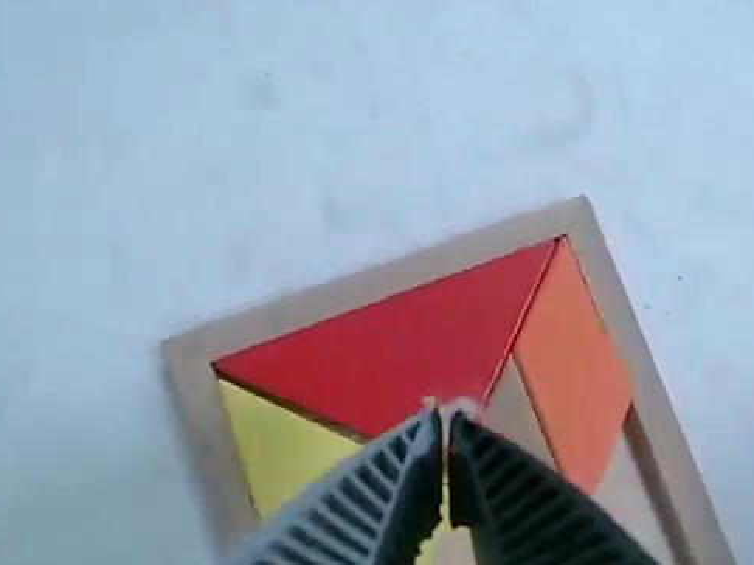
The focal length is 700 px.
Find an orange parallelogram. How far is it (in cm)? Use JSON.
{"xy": [576, 373], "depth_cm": 17.9}
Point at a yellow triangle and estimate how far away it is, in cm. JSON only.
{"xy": [280, 440], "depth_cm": 16.8}
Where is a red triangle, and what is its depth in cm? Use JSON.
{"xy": [394, 346], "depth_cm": 17.4}
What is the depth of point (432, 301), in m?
0.177
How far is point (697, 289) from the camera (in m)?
0.189
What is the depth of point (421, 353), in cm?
17.5
